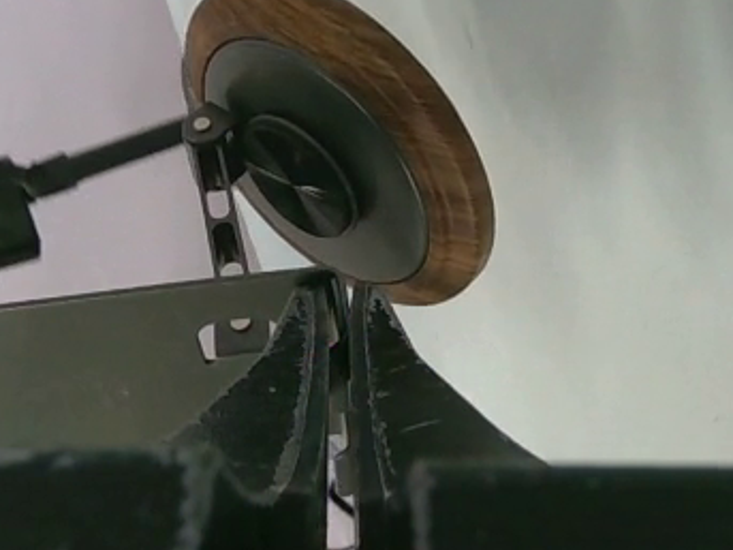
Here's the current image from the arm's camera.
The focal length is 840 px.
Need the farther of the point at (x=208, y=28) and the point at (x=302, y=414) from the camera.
the point at (x=208, y=28)
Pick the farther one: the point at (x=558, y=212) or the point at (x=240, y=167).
the point at (x=558, y=212)
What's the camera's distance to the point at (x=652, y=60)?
20 centimetres
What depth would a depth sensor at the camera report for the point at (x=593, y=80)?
22 centimetres
